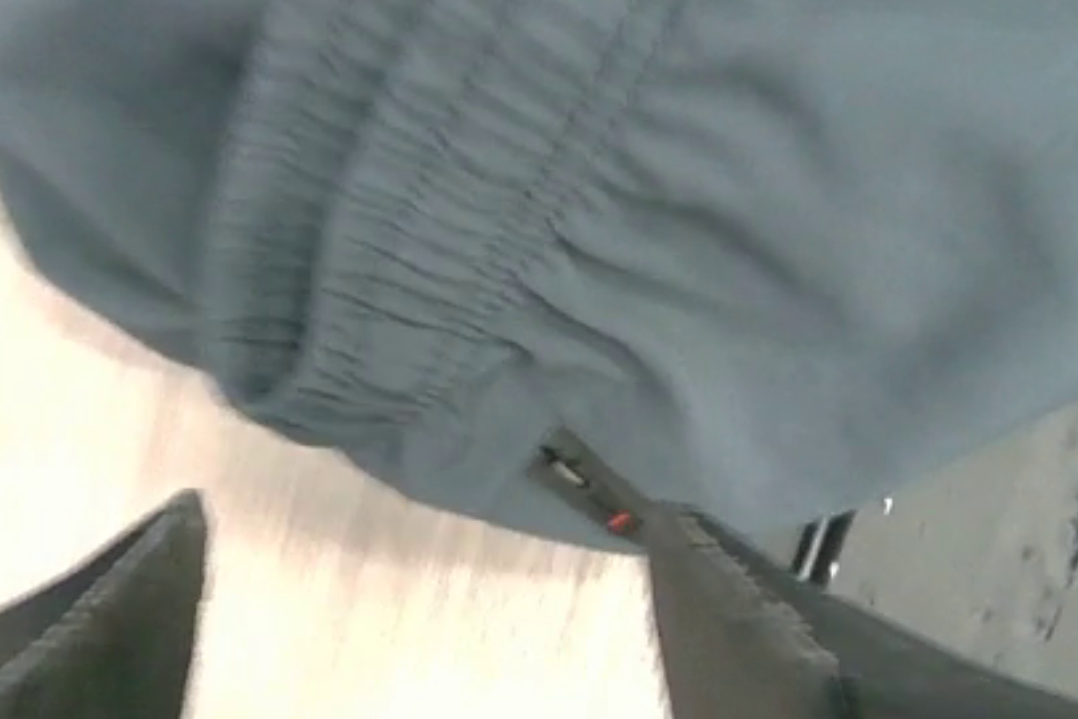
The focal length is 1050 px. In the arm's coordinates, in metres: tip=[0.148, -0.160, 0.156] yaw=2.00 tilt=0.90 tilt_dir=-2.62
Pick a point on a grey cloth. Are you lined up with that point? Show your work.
Grey cloth: at (473, 96)
Where the gripper would land if it went straight down: (480, 479)
Error right in the image ≈ 0.003 m
Error up in the image ≈ 0.068 m
Image right, in the arm's axes = (cos(yaw), sin(yaw)) = (cos(2.00), sin(2.00)) = (-0.416, 0.909)
Image up, in the arm's axes = (-sin(yaw), cos(yaw)) = (-0.909, -0.416)
Move = error right × image right + error up × image up = 0.003 × (-0.416, 0.909) + 0.068 × (-0.909, -0.416) = (-0.063, -0.026) m
New position = tip + move = (0.148, -0.160) + (-0.063, -0.026) = (0.085, -0.186) m
Distance to move = √((-0.063)² + (-0.026)²) = 0.068 m
Lined up (within 0.02 m)? 0.068 ≥ 0.02, so no
